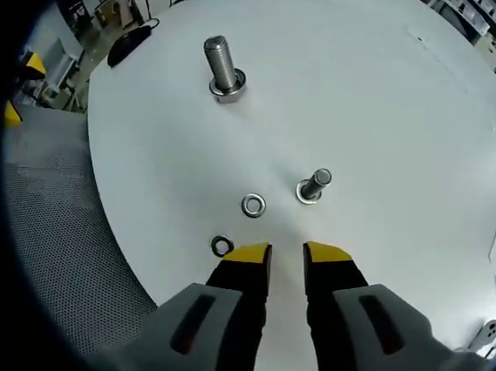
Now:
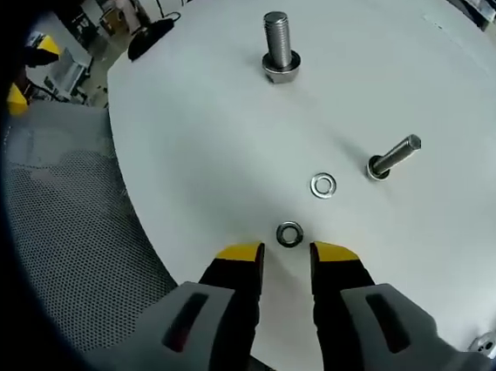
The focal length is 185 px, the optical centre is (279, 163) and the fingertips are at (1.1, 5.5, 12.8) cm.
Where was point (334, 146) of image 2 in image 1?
[268, 169]
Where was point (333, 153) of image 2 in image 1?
[266, 175]
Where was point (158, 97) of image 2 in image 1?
[126, 110]
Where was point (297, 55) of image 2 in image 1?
[243, 73]
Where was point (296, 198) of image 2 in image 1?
[231, 214]
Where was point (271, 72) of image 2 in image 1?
[216, 94]
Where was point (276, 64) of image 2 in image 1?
[220, 85]
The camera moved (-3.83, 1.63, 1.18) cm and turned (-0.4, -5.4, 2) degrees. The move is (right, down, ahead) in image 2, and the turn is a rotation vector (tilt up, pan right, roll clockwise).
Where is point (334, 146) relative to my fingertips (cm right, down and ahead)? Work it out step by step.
Same point in image 1: (268, 169)
Lens distortion: small
Without the rotation = (268, 169) rotated by (0.4, 5.4, -2) degrees = (286, 168)
Disparity in x = 286 - 334 = -48 px
Pixels from centre = 286 - 279 = 7 px
Depth = (focal length * move right - pixels from centre * move ahead) / disparity = (185 * (-3.83) - 7 * 1.18) / (-48) = (-708.55 - 8.26) / (-48) = -716.81 / (-48) = 14.9 cm
Right of the camera ≈ 4.6 cm
Down from the camera ≈ -1.4 cm
Offset = (right, down, depth) - fingertips = (4.6, -1.4, 14.9) - (1.1, 5.5, 12.8) = (3.5, -6.9, 2.1) cm
If I closed now, would that point be between the fingertips? no
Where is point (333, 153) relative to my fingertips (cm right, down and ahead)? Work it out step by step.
Same point in image 1: (266, 175)
Lens distortion: small
Without the rotation = (266, 175) rotated by (0.4, 5.4, -2) degrees = (284, 174)
Disparity in x = 284 - 333 = -49 px
Pixels from centre = 284 - 279 = 5 px
Depth = (focal length * move right - pixels from centre * move ahead) / disparity = (185 * (-3.83) - 5 * 1.18) / (-49) = (-708.55 - 5.9) / (-49) = -714.45 / (-49) = 14.6 cm
Right of the camera = (x - centre x) * depth / focal length = (333 - 279) * 14.6 / 185 = 4.3 cm
Down from the camera = (y - centre y) * depth / focal length = (153 - 163) * 14.6 / 185 = -0.8 cm
Offset = (right, down, depth) - fingertips = (4.3, -0.8, 14.6) - (1.1, 5.5, 12.8) = (3.2, -6.3, 1.8) cm
If I closed now, would that point be between the fingertips? no
